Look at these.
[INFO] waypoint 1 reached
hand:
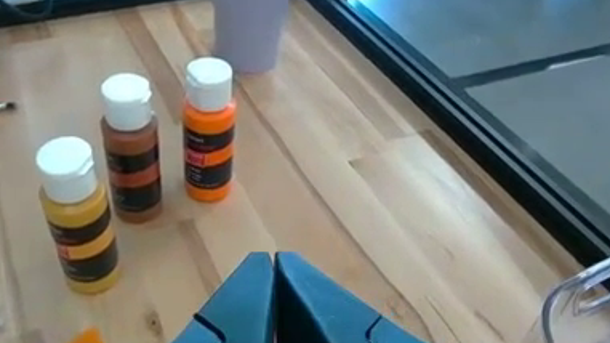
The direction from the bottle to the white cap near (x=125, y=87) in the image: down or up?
up

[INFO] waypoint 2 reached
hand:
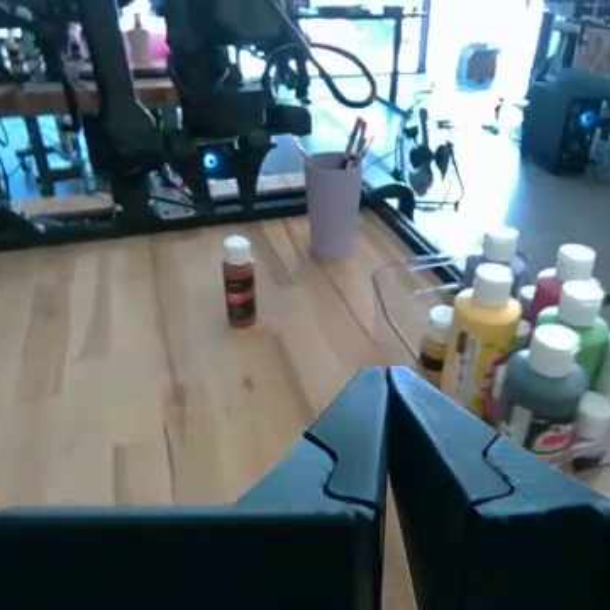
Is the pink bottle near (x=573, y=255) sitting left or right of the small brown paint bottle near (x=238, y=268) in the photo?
right

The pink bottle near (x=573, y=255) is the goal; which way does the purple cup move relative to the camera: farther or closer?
closer

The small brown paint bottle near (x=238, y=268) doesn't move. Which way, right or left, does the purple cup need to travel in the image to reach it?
left

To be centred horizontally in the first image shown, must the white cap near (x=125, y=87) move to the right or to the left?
right

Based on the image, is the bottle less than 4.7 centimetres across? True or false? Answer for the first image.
true

